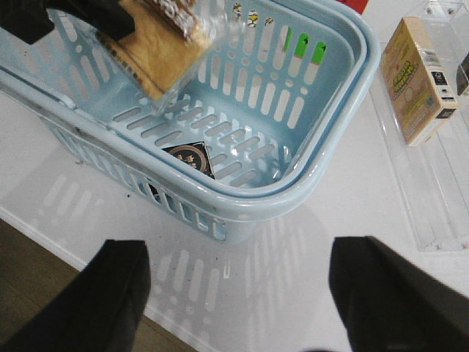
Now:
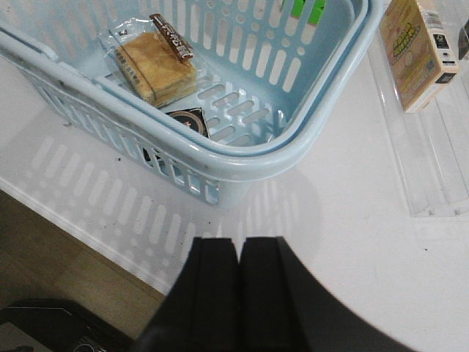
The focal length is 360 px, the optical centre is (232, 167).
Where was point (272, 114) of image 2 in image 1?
[278, 149]
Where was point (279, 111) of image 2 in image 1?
[284, 147]
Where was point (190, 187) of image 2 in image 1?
[198, 223]
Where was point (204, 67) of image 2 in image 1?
[211, 105]
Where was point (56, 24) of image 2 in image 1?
[71, 69]
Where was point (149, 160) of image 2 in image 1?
[157, 197]
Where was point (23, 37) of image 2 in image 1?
[43, 87]
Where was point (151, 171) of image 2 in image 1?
[159, 208]
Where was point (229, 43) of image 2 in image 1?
[234, 83]
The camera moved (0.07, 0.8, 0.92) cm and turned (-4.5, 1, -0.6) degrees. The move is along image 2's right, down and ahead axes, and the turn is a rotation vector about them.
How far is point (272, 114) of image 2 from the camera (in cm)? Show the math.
Match in image 1: (278, 149)
Lens distortion: small
Without the rotation = (278, 149) rotated by (4.5, -1, 0.6) degrees = (272, 121)
Parallax in y = 121 - 114 = 7 px, too small to triangulate
Estimated depth ≈ 45.1 cm
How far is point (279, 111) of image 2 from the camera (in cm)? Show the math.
Match in image 1: (284, 147)
Lens distortion: small
Without the rotation = (284, 147) rotated by (4.5, -1, 0.6) degrees = (278, 119)
Parallax in y = 119 - 111 = 8 px, too small to triangulate
Estimated depth ≈ 45.3 cm
